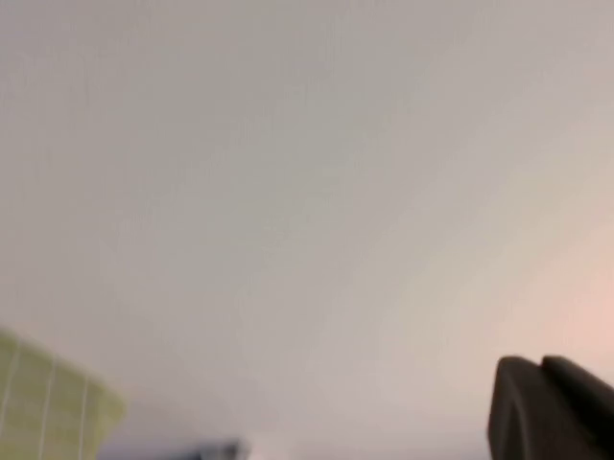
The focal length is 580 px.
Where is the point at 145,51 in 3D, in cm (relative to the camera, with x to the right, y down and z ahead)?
(-8.8, -10.5, 32.2)

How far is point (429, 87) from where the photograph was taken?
1.189ft

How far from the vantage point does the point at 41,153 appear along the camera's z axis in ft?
1.178

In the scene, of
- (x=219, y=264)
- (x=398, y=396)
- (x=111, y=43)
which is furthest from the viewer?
(x=398, y=396)

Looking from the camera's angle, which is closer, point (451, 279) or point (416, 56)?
point (416, 56)

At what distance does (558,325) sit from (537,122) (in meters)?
0.259

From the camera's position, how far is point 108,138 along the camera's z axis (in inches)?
14.03

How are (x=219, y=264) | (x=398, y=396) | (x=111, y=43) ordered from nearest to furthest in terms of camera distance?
(x=111, y=43)
(x=219, y=264)
(x=398, y=396)

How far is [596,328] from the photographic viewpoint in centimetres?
58.6

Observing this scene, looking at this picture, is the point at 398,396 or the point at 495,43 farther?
the point at 398,396

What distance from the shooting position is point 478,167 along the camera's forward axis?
1.356 ft

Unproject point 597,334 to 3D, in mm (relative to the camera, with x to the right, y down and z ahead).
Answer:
(296, 94, 595)

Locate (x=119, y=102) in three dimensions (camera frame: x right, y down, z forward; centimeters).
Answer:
(-10.8, -8.2, 34.1)

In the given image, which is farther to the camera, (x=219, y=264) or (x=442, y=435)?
(x=442, y=435)

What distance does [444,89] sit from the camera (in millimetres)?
365

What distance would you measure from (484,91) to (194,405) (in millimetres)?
414

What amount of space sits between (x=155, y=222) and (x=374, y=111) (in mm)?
169

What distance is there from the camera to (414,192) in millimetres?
421

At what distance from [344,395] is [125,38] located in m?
0.432

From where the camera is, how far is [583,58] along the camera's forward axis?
1.187 ft

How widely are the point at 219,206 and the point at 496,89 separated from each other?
0.649ft

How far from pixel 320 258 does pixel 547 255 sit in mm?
194

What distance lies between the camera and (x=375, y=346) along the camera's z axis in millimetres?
558
